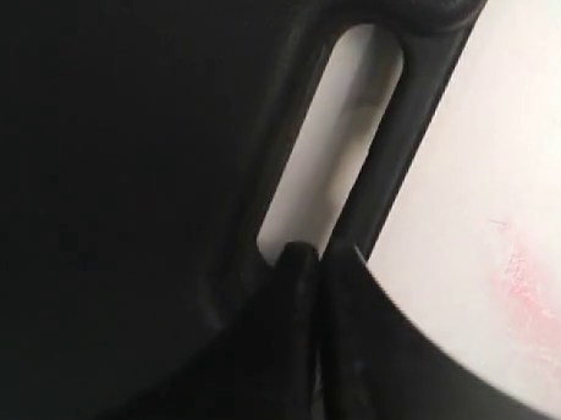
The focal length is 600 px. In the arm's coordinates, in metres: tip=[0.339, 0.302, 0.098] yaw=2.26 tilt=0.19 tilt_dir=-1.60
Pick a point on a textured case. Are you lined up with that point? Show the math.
Textured case: pixel (130, 36)
Where the gripper would land: (345, 205)
Error right in the picture ~ -0.063 m
Error up in the picture ~ 0.051 m
Picture right, in the arm's axes = (cos(yaw), sin(yaw)) = (cos(2.26), sin(2.26)) = (-0.636, 0.772)
Picture up, in the arm's axes = (-sin(yaw), cos(yaw)) = (-0.772, -0.636)
Move = error right * picture right + error up * picture up = -0.063 * (-0.636, 0.772) + 0.051 * (-0.772, -0.636) = (0.001, -0.081) m
New position = tip + move = (0.339, 0.302) + (0.001, -0.081) = (0.340, 0.221) m
Length of the move = sqrt(0.001**2 + (-0.081)**2) = 0.081 m
Lined up (within 0.02 m)? 0.081 >= 0.02, so no
